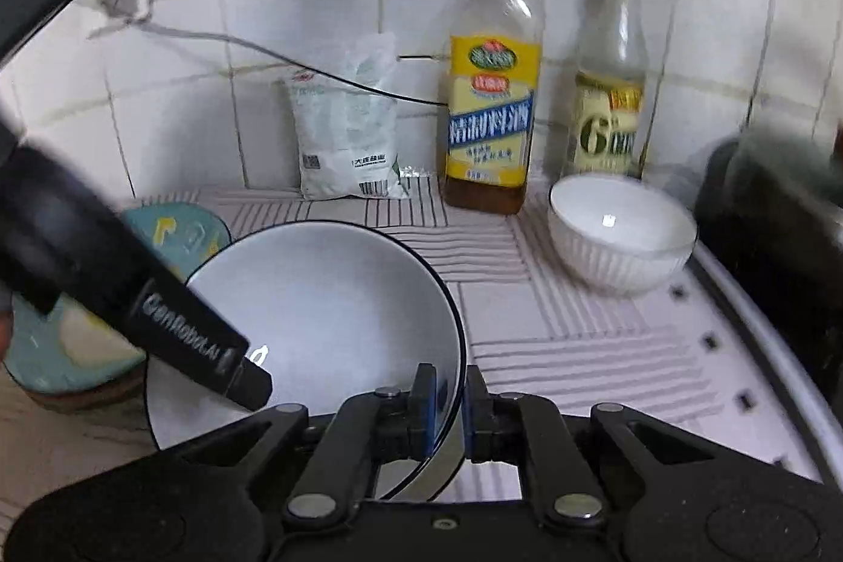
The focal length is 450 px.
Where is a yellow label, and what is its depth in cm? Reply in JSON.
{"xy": [492, 70], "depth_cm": 33.6}
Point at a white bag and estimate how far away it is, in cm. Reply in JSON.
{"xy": [344, 127], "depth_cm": 37.8}
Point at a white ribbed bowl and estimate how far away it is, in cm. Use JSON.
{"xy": [626, 231], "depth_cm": 36.2}
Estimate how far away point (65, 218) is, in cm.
6.0
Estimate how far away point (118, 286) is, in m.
0.07
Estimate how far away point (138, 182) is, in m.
0.43
